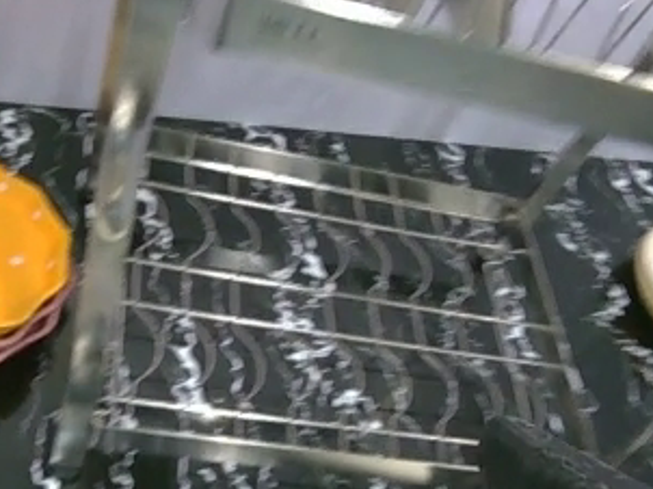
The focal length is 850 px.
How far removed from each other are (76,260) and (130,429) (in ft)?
0.527

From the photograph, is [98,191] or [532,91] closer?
[532,91]

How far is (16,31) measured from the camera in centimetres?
70.7

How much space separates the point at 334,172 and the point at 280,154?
0.064 metres

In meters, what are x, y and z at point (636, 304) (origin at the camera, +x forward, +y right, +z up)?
(0.873, 0.310, -0.061)

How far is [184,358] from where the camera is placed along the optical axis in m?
0.645

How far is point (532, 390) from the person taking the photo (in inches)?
29.47

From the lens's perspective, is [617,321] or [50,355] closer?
[50,355]

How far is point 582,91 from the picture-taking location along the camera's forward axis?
1.188ft

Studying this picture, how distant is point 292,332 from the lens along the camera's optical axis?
2.290 feet

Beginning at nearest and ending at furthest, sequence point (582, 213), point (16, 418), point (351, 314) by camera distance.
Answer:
point (16, 418), point (351, 314), point (582, 213)

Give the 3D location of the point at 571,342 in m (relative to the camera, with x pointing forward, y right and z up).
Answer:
(0.804, 0.228, -0.093)

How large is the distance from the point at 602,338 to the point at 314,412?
1.059 ft

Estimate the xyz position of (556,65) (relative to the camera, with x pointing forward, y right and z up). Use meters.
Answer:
(0.351, 0.091, 0.070)

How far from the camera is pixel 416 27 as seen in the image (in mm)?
333

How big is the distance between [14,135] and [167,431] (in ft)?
1.033

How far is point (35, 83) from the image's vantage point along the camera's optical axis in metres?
0.753

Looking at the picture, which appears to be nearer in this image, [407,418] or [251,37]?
[251,37]

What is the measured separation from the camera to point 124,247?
436 millimetres

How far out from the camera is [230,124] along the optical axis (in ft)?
2.779

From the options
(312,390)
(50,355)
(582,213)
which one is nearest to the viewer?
(50,355)

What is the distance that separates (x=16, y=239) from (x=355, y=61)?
0.374 m

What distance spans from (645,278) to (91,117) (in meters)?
0.558
